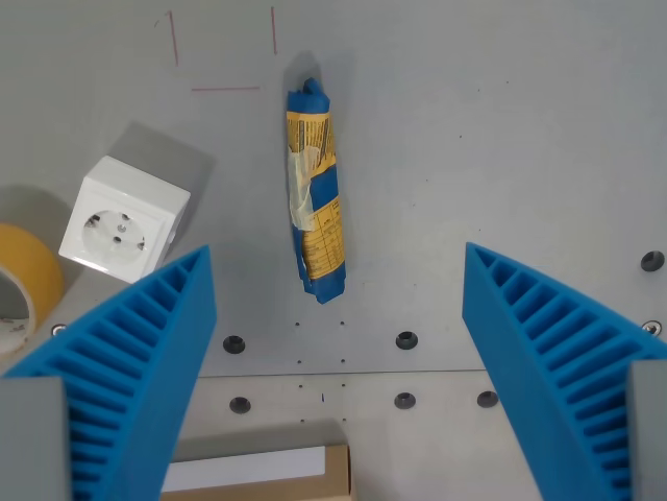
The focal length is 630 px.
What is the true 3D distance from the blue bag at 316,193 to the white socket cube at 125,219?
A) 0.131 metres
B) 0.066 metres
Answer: A
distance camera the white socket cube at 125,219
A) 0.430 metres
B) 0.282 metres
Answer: A
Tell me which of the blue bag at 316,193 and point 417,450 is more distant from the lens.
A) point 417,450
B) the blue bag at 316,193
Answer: A
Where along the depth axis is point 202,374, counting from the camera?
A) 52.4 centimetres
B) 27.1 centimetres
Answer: A
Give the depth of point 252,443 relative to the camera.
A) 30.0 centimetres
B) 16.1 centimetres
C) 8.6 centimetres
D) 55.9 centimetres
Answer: D
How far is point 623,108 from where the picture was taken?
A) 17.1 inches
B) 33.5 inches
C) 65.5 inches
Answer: A
